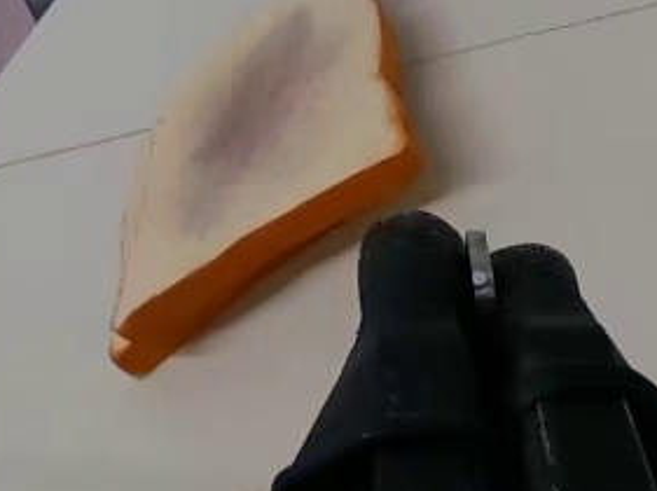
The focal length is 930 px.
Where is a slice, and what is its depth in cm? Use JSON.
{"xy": [284, 141], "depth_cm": 27.9}
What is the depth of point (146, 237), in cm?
29.9
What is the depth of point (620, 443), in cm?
6.5
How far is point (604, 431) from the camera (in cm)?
6.6
